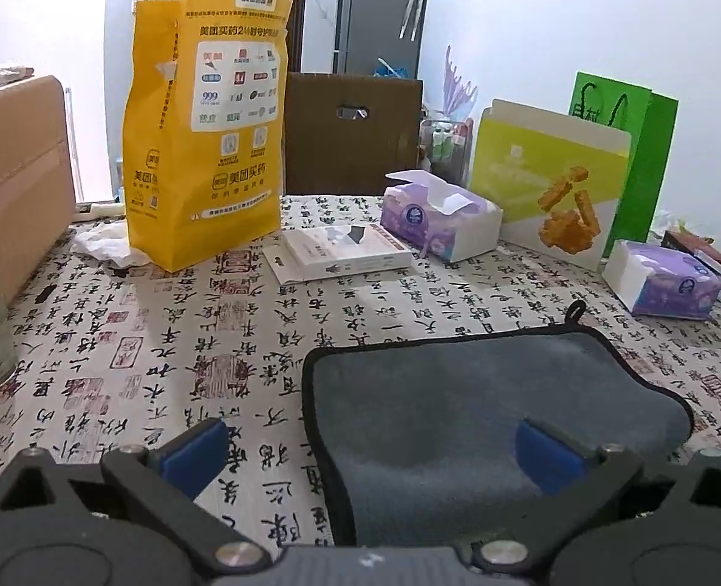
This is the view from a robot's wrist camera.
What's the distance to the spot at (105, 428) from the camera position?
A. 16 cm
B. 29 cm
B.
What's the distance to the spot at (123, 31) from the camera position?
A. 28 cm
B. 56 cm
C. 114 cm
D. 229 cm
D.
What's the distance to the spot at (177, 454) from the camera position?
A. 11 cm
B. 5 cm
A.
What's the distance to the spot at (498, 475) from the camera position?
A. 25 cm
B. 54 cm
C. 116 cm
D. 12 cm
A.
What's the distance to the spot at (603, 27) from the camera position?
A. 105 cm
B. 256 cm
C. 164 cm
A.
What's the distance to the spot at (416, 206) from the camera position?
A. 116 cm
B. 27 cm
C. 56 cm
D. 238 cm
C.
